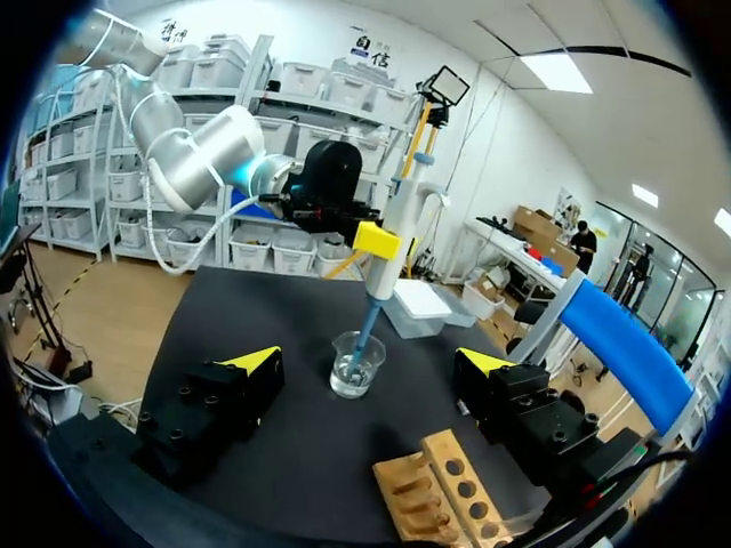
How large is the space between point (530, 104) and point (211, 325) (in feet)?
12.379

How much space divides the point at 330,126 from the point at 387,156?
21.99 inches

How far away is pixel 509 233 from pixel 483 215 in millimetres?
804

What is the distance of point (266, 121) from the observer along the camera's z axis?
3.824 ft

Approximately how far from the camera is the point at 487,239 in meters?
2.097

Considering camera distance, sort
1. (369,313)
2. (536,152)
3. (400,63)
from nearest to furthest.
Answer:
(369,313) → (400,63) → (536,152)

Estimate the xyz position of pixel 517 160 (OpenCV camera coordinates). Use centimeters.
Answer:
(193.3, -139.2, 250.6)

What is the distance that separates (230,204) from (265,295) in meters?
1.272

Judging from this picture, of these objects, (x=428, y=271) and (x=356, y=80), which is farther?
(x=428, y=271)

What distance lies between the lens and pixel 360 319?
1.592 feet

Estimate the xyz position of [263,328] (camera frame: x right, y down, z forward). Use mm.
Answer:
(-186, 107, 380)

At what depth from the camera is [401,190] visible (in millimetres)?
203

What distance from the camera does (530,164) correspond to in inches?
101.98

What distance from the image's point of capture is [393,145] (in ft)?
6.126

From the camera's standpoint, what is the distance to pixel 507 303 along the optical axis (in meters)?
2.683

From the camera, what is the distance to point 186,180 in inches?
9.35

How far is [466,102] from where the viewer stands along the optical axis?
198.1 centimetres

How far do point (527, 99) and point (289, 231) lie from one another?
3286 millimetres

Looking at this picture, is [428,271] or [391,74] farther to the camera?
[428,271]

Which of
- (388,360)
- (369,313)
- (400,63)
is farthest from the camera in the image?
(400,63)

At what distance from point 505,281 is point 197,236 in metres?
3.250

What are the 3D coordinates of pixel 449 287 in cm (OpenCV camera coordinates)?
(90.9, 23.6, 267.2)

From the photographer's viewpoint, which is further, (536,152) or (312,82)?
(536,152)
